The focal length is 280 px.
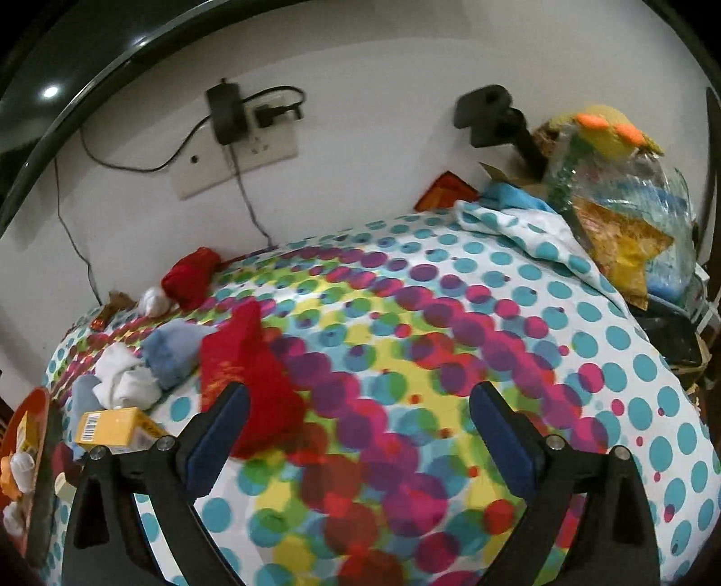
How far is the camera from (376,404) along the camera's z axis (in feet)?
0.535

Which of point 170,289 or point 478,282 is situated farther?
point 170,289

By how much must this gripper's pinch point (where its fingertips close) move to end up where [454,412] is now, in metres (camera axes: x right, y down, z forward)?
(0.054, 0.025, 0.017)

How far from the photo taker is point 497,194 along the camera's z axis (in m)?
0.317

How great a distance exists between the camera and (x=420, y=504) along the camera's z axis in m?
0.110

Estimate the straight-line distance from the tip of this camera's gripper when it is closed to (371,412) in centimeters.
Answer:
4.1

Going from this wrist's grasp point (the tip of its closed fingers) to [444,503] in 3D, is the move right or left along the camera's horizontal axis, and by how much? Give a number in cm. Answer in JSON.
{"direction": "right", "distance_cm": 4.1}

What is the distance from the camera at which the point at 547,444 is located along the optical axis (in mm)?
63

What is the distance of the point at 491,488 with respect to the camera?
10.6 centimetres

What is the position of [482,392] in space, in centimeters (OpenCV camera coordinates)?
(4.9, 3.4, 9.9)

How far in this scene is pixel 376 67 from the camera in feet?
0.781

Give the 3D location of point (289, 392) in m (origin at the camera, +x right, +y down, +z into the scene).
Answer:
(-0.042, 0.053, 0.160)

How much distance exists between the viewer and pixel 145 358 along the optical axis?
0.573 ft

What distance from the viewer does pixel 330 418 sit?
0.531 feet

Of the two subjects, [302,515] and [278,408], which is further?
[278,408]

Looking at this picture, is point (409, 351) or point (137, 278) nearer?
point (409, 351)

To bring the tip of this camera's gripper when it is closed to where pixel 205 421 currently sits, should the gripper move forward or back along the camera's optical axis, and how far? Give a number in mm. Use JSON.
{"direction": "back", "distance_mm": 49}

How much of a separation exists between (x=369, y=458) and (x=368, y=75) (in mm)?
373

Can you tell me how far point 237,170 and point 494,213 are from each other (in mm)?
305

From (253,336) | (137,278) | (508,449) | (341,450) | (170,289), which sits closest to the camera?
(508,449)

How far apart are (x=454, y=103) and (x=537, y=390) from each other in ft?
1.115

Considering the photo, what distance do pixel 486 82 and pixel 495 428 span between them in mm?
400

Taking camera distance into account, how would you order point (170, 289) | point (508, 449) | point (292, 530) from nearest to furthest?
point (508, 449), point (292, 530), point (170, 289)

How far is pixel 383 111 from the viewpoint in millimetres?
276

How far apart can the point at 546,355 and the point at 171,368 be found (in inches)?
11.06

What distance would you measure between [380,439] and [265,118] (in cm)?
32.8

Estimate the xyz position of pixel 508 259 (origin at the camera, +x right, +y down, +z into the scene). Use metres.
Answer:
(0.148, -0.046, 0.243)
